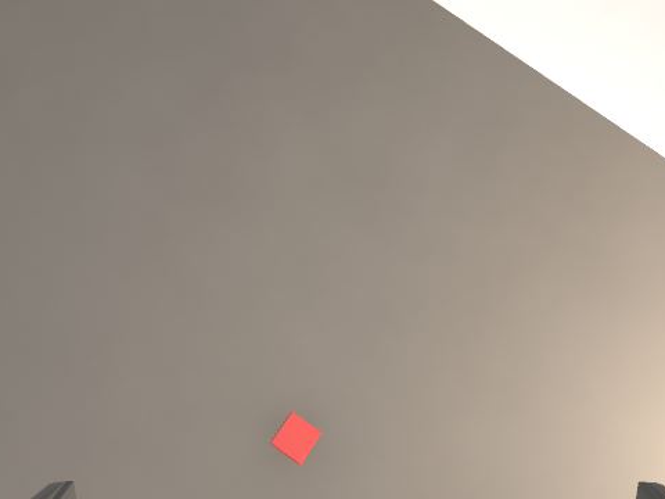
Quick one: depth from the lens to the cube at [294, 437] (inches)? roughly 13.0 inches
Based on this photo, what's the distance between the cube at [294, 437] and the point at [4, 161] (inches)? roughly 10.2 inches
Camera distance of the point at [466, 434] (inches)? roughly 14.2 inches
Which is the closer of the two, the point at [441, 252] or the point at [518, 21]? the point at [441, 252]
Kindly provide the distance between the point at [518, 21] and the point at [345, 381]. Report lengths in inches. roughly 54.6 inches
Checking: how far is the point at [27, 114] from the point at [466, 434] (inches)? roughly 14.3 inches
